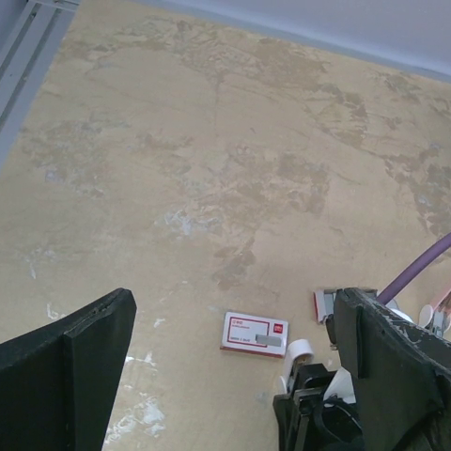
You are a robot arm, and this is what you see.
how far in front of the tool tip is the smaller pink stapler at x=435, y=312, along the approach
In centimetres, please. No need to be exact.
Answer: 16 centimetres.
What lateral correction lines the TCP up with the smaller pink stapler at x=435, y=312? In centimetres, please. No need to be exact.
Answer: 21 centimetres to the right, more or less.
